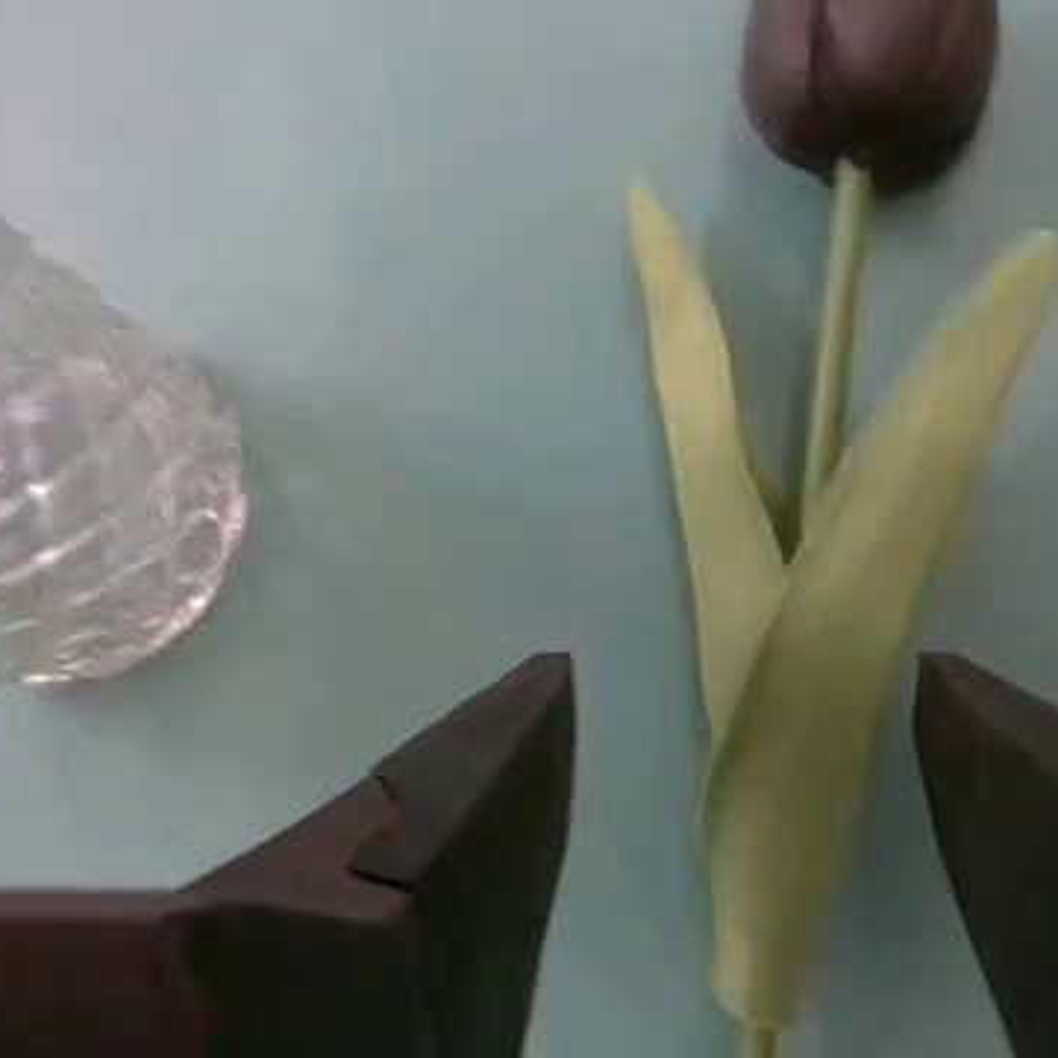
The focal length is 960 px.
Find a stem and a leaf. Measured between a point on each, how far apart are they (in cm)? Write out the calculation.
Stem: at (850, 177), depth ≈ 13.3 cm
Leaf: at (792, 753), depth ≈ 11.1 cm
Difference across the image ≈ 7.6 cm
Depth difference = 13.3 − 11.1 = 2.2 cm
Distance = √(difference across the image² + depth difference²) = √(7.6² + 2.2²) = 7.9 cm
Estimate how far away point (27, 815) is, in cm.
13.5
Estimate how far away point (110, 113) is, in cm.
15.6
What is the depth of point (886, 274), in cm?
14.0
